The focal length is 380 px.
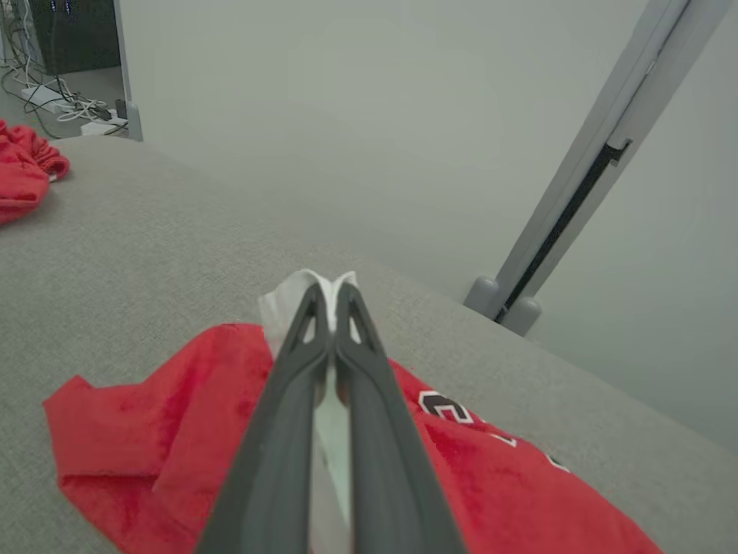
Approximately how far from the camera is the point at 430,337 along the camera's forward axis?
1.088 ft

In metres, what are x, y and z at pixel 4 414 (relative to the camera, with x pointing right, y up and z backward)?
(-0.205, -0.078, -0.188)

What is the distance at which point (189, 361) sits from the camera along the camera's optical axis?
20.1 cm

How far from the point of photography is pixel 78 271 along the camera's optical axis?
27.7 centimetres

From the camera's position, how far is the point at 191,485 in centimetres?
15.9

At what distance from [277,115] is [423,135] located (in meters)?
0.302

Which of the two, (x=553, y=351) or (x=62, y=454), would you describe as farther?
(x=553, y=351)

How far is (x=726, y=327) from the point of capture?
505 mm

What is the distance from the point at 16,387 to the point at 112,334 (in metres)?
0.060

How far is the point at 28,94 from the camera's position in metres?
1.399

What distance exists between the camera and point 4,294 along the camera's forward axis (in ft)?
0.800

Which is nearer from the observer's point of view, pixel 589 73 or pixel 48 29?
pixel 589 73

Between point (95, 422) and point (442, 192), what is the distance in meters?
0.550

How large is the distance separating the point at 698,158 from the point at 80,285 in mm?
644

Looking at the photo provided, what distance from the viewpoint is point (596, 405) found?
324 millimetres

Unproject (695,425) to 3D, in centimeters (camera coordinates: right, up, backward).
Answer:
(48.2, -22.0, -57.6)

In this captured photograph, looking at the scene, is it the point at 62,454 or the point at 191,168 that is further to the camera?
the point at 191,168

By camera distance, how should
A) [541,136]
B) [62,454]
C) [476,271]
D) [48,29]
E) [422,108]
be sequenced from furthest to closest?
[48,29] → [476,271] → [422,108] → [541,136] → [62,454]

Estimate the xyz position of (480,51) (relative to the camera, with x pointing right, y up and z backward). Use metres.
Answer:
(0.148, 0.300, -0.504)

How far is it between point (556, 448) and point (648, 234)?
37.4 cm

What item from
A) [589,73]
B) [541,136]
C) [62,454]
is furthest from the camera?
[541,136]

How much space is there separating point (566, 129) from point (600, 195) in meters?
0.098

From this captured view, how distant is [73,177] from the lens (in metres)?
0.384
